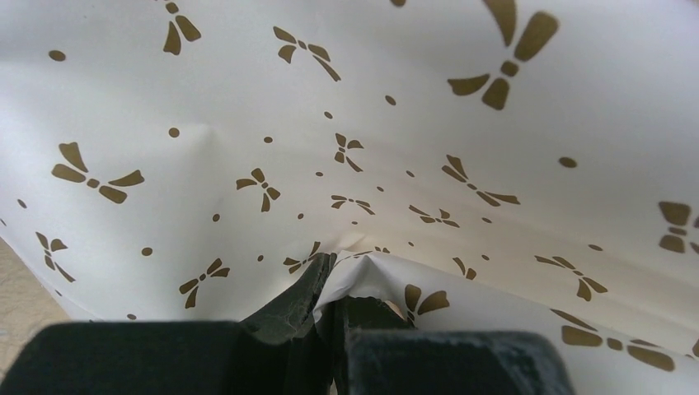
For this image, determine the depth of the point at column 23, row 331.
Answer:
0.231 metres
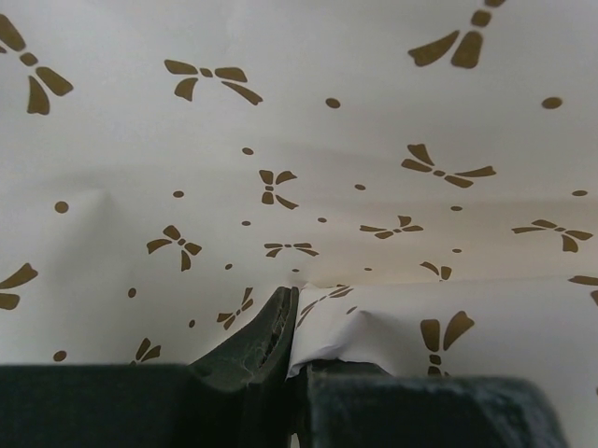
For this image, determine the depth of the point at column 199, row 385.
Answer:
0.037 metres
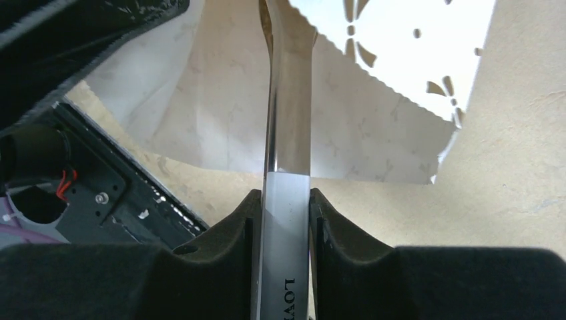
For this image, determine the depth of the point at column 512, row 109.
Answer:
0.249 metres
